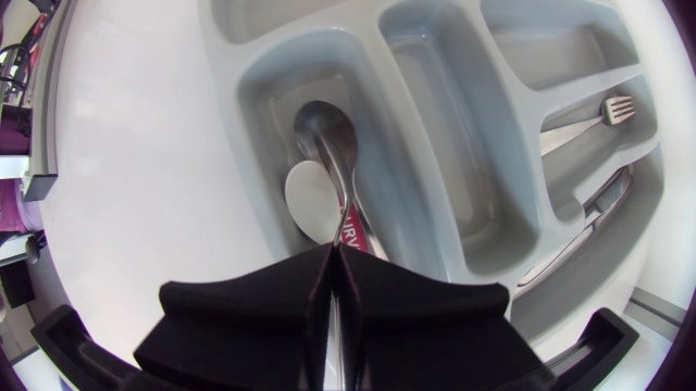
The distance of the grey organizer near (x=250, y=65) from the point at (x=518, y=280) is about 15.4 cm.
In the real scene, the point at (x=397, y=141) and the point at (x=317, y=174) are separated by 4.0 cm, point to point.
The 3D distance between the point at (x=139, y=254) and the point at (x=524, y=73) comes to 30.3 cm.
The camera sees the point at (x=355, y=198) at a depth of 11.7 cm.
Measured from the camera, the point at (x=139, y=254) is 13.4 cm away.
In this image, the depth of the point at (x=397, y=141) is roughly 9.3 cm.
